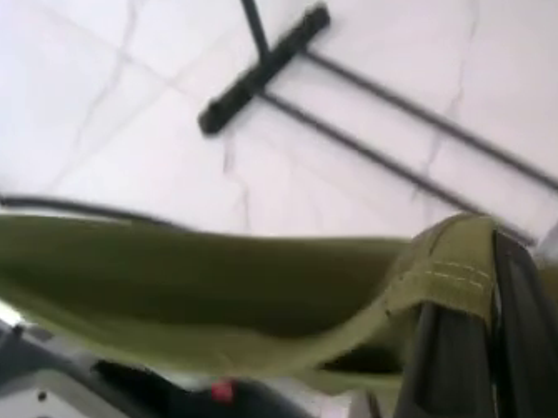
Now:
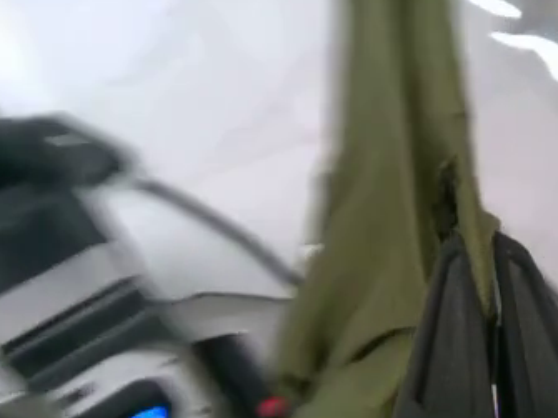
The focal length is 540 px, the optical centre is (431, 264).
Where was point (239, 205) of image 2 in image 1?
[124, 184]
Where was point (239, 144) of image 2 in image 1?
[97, 117]
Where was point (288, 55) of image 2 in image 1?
out of view
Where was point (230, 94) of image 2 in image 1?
[64, 64]
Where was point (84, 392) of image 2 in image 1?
out of view
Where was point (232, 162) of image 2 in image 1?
[97, 140]
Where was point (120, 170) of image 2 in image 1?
out of view
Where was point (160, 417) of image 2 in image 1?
out of view
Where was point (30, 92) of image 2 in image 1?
out of view
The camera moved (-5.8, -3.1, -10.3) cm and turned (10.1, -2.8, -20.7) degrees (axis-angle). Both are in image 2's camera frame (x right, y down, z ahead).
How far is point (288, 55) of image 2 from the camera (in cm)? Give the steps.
In image 1: out of view, so can't triangulate
Estimated depth ≈ 147.7 cm
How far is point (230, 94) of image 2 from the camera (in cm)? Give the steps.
In image 1: (64, 64)
Lens distortion: too large to triangulate
Estimated depth ≈ 136.5 cm
